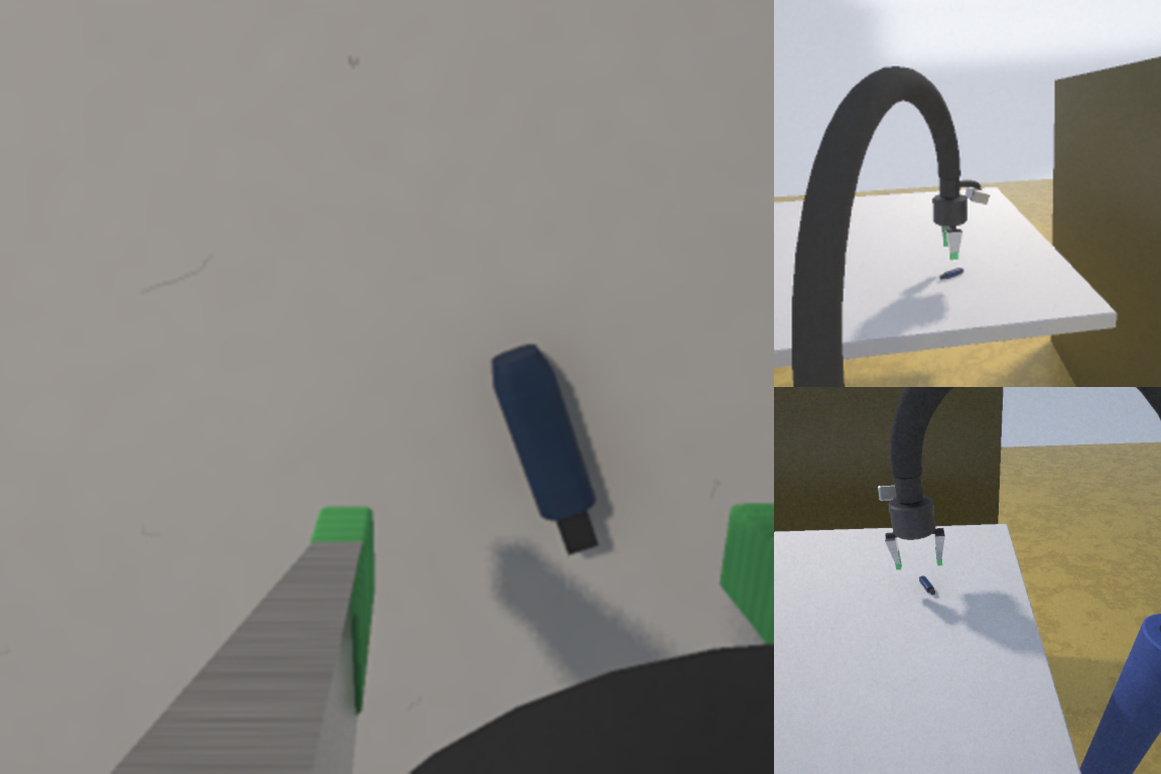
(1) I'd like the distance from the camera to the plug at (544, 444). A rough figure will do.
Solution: about 14 cm
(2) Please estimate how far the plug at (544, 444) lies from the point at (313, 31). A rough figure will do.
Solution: about 10 cm
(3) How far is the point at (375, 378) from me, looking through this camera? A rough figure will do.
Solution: about 15 cm
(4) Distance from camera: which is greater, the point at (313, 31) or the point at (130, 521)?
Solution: the point at (130, 521)
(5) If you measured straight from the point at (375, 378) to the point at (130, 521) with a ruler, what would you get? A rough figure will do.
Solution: about 8 cm
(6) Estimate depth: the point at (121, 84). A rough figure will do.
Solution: about 13 cm
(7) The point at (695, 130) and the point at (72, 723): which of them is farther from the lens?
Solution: the point at (72, 723)
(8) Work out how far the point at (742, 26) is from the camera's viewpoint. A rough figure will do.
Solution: about 12 cm
